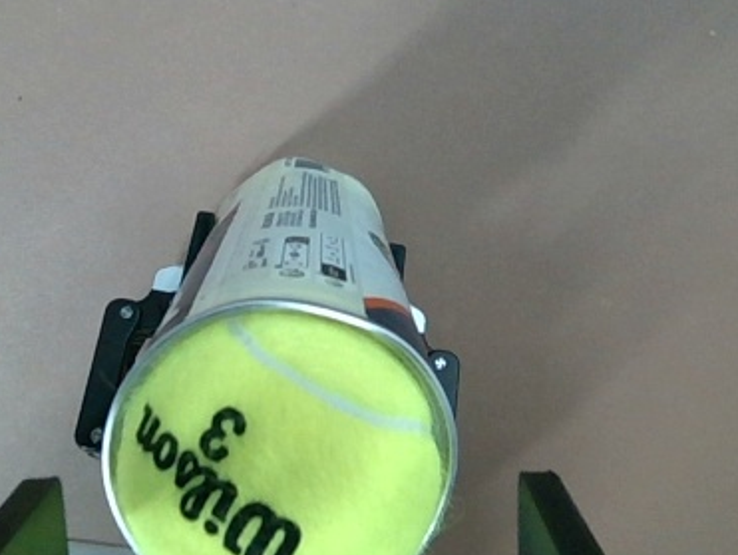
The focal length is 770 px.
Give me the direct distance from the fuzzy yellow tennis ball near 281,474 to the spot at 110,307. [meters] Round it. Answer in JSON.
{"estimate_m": 0.16}

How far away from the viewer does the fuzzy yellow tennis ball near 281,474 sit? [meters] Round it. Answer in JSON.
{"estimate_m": 0.15}

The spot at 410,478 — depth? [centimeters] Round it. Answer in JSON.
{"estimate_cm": 16}

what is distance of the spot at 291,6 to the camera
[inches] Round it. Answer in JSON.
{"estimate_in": 13}

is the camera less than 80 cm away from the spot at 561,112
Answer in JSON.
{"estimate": true}

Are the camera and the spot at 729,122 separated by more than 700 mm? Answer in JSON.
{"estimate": false}

